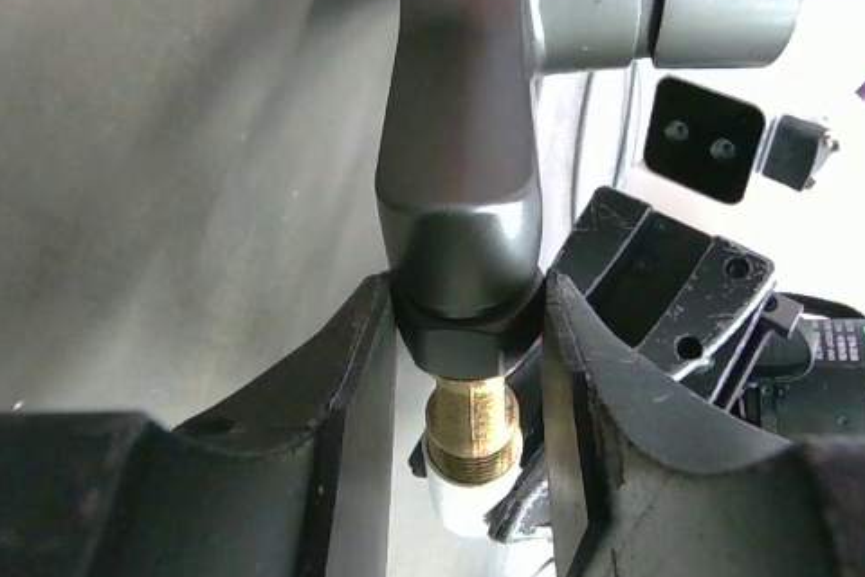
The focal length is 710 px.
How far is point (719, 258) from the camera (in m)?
0.227
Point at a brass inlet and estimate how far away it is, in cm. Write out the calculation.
Pixel: (471, 413)
Opposite edges: (428, 432), (520, 429)
Apparent span = sqrt((520 - 428)^2 + (432 - 429)^2) = 92 px
True span ≈ 2.1 cm
Depth = focal length * true span / apparent span = 710 * 2.1 / 92 = 16.2 cm
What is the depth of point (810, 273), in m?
0.768
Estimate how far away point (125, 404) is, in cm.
14.5
